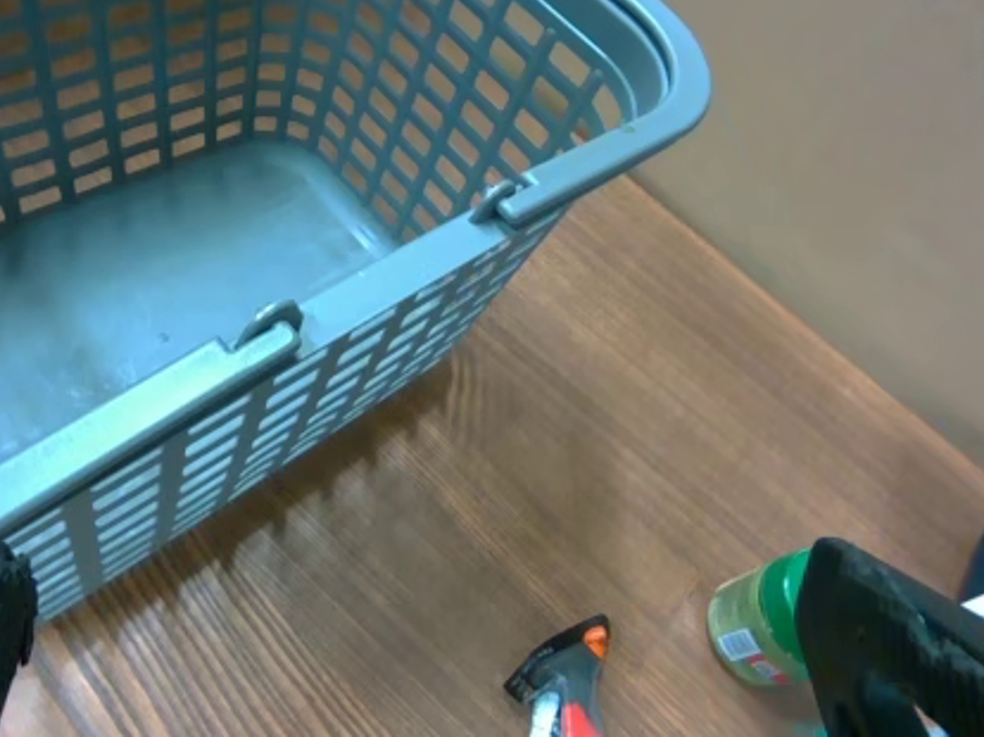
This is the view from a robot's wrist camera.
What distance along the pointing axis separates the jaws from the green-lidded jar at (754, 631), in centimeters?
~25.4 cm

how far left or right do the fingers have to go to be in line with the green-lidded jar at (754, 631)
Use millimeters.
right: 202 mm

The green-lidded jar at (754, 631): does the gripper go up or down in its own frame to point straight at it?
down

